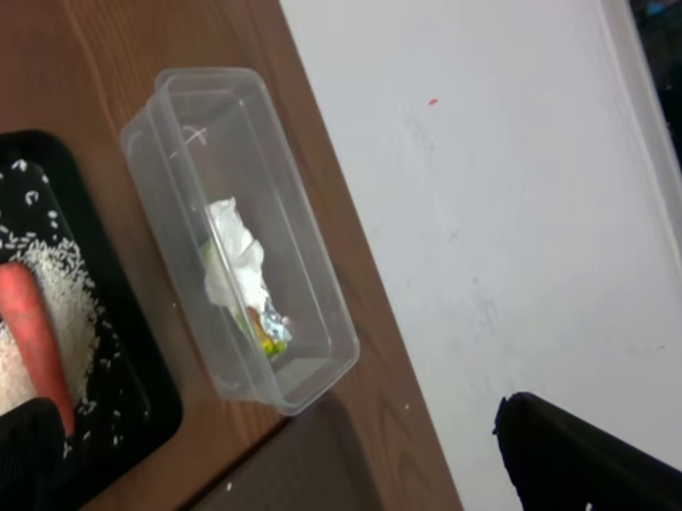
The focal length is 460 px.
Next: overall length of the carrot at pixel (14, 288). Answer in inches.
5 inches

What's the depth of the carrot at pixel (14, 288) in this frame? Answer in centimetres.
33 centimetres

